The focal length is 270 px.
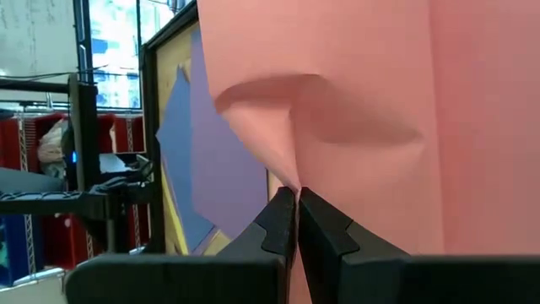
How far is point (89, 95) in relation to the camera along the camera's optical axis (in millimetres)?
935

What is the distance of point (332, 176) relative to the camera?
129mm

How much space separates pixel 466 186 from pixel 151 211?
72.1 centimetres

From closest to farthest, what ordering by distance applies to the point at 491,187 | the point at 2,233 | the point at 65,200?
the point at 491,187 < the point at 65,200 < the point at 2,233

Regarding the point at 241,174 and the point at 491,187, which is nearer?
the point at 491,187

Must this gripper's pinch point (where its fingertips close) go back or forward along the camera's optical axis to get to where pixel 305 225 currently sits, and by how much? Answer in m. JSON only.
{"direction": "back", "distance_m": 0.024}

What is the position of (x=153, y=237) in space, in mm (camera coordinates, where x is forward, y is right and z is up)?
(733, -318, -228)

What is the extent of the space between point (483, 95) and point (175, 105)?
1.794 ft

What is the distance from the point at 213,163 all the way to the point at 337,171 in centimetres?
34.0

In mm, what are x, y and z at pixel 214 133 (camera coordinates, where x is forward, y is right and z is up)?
(432, -89, 31)

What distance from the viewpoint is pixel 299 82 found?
111 millimetres

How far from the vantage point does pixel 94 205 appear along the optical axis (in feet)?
2.062

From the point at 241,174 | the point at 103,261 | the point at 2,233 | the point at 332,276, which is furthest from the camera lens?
the point at 2,233

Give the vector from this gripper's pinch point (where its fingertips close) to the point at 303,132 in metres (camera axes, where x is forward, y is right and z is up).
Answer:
(0.011, 0.003, 0.028)

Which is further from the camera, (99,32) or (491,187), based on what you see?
(99,32)

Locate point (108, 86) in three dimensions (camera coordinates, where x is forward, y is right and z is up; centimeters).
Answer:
(273.5, -164.2, 67.2)

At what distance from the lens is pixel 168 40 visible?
1.919 ft

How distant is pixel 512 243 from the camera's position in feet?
0.481

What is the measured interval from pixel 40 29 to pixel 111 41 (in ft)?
1.859

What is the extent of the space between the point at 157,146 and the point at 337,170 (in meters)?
0.685

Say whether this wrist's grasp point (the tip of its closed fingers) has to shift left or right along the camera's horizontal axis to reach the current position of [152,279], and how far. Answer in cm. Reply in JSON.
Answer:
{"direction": "left", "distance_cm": 2.5}

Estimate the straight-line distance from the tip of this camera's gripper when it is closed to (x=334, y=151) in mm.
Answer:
35

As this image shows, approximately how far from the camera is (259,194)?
0.345 meters

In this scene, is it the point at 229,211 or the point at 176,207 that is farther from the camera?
the point at 176,207

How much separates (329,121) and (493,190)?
4.27 inches

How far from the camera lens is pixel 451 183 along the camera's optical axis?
0.551 ft

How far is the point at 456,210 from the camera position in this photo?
0.167m
